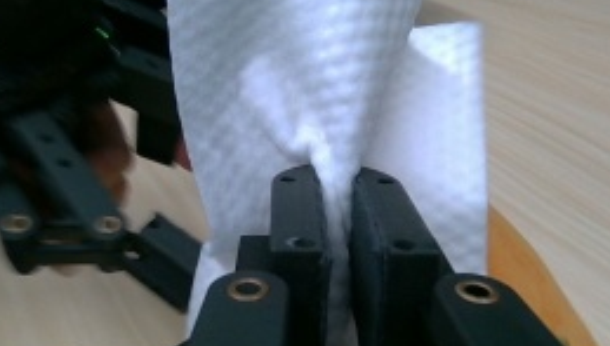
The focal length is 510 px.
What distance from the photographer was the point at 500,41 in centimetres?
42.2

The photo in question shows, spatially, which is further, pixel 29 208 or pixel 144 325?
pixel 144 325

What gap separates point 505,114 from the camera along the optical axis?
35.6 centimetres

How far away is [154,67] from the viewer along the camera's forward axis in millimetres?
175

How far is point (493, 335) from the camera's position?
60mm

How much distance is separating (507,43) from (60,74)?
14.32 inches

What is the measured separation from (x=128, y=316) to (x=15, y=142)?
0.152 m

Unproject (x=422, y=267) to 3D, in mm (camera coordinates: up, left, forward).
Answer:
(-14, -17, 75)

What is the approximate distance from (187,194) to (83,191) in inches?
7.78

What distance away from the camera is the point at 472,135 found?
0.427 feet

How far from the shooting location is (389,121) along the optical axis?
129 mm

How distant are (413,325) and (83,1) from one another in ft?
0.481

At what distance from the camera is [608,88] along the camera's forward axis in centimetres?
36.3

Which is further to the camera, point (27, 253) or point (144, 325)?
point (144, 325)

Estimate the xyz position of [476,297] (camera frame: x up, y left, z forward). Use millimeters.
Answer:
(-17, -23, 69)

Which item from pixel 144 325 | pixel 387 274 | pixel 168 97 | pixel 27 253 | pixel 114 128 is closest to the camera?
pixel 387 274

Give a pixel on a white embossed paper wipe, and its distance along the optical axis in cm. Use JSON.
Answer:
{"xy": [300, 41], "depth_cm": 10.3}

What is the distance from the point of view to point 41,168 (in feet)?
0.449
